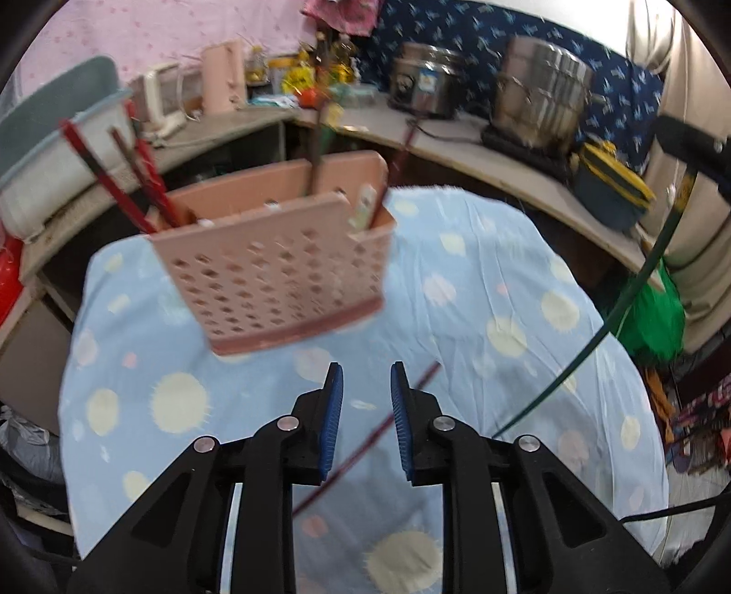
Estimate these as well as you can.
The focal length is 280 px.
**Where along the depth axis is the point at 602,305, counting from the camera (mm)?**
Roughly 591 mm.

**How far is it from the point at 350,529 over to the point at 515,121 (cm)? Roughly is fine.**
Roughly 86 cm.

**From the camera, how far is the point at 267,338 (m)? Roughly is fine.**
Roughly 0.25 m.

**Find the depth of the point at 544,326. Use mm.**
Roughly 293 mm.

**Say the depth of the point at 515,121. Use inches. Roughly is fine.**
Roughly 22 in.

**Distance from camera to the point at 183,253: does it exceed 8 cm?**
Yes.

